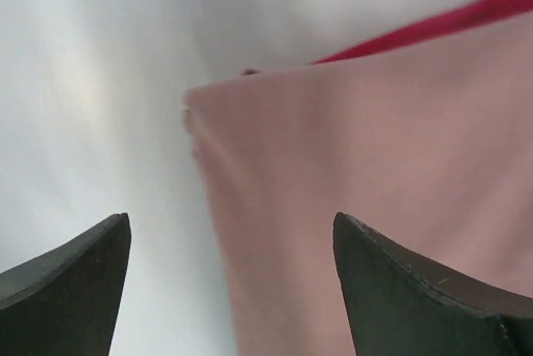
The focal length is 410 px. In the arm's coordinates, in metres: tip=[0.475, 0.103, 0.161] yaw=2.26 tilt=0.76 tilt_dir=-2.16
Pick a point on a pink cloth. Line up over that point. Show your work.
Pink cloth: at (431, 140)
Going straight down, the gripper lands at: (280, 165)
Gap right in the picture ≈ 0.090 m
Gap up in the picture ≈ 0.018 m
Picture right, in the arm's axes = (cos(yaw), sin(yaw)) = (cos(2.26), sin(2.26)) = (-0.636, 0.772)
Picture up, in the arm's axes = (-sin(yaw), cos(yaw)) = (-0.772, -0.636)
Move = gap right · picture right + gap up · picture up = 0.090 · (-0.636, 0.772) + 0.018 · (-0.772, -0.636) = (-0.071, 0.058) m
Target = tip + move = (0.475, 0.103) + (-0.071, 0.058) = (0.404, 0.161) m
Distance to move = √((-0.071)² + 0.058²) = 0.092 m
Already lined up (within 0.02 m)? 0.092 ≥ 0.02, so no
